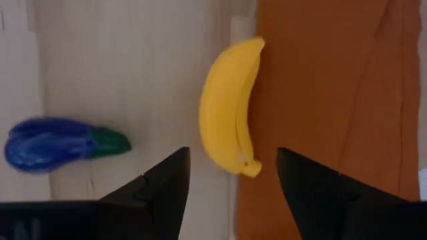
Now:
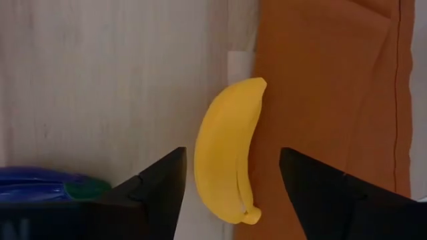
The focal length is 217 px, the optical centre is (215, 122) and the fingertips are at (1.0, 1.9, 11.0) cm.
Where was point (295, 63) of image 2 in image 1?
[293, 25]
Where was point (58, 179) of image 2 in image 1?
[83, 128]
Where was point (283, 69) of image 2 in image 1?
[282, 30]
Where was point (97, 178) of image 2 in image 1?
[115, 131]
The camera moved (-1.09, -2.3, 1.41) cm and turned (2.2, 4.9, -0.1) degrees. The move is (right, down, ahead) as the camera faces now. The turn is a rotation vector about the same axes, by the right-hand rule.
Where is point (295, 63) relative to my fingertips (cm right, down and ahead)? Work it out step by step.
Same point in image 1: (293, 25)
Lens distortion: small
Without the rotation = (293, 25) rotated by (-2.2, -4.9, 0.1) degrees = (272, 37)
Disparity in y = 37 - 63 = -26 px
Pixels from centre = 37 - 122 = -85 px
Depth = (focal length · move down - pixels from centre · move ahead) / disparity = (217 · (-2.3) - (-85) · 1.41) / (-26) = (-499.1 - (-119.85)) / (-26) = -379.25 / (-26) = 14.6 cm
Right of the camera = (x - centre x) · depth / focal length = (295 - 215) · 14.6 / 217 = 5.4 cm
Down from the camera = (y - centre y) · depth / focal length = (63 - 122) · 14.6 / 217 = -4.0 cm
From the fingertips = (right, down, depth) - fingertips = (5.4, -4.0, 14.6) - (1.0, 1.9, 11.0) = (4.4, -5.9, 3.6) cm
Between the fingers? no
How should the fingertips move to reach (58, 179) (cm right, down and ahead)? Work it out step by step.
Same point in image 1: (83, 128)
Lens distortion: small
Without the rotation = (83, 128) rotated by (-2.2, -4.9, 0.1) degrees = (56, 137)
Disparity in y = 137 - 179 = -42 px
Pixels from centre = 137 - 122 = 15 px
Depth = (focal length · move down - pixels from centre · move ahead) / disparity = (217 · (-2.3) - 15 · 1.41) / (-42) = (-499.1 - 21.15) / (-42) = -520.25 / (-42) = 12.4 cm
Right of the camera = (x - centre x) · depth / focal length = (58 - 215) · 12.4 / 217 = -9.0 cm
Down from the camera = (y - centre y) · depth / focal length = (179 - 122) · 12.4 / 217 = 3.3 cm
From the fingertips = (right, down, depth) - fingertips = (-9.0, 3.3, 12.4) - (1.0, 1.9, 11.0) = (-10.0, 1.4, 1.4) cm
Between the fingers? no
